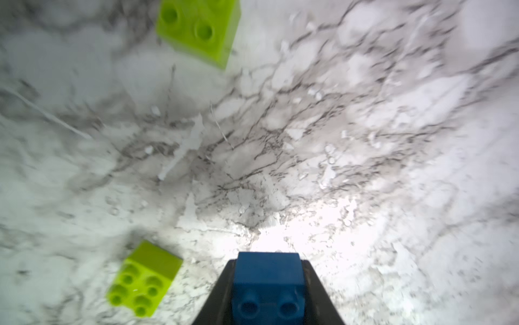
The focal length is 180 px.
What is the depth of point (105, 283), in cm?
12.9
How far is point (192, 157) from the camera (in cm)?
11.2
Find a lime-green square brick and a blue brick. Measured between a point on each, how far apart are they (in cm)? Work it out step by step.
Lime-green square brick: at (150, 267), depth ~ 11.1 cm
Blue brick: at (269, 289), depth ~ 7.0 cm
Gap across the image ~ 7.4 cm
Depth gap = 11.1 - 7.0 = 4.1 cm
Distance = sqrt(gap across the image**2 + depth gap**2) = sqrt(7.4**2 + 4.1**2) = 8.5 cm
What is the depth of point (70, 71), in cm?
9.8
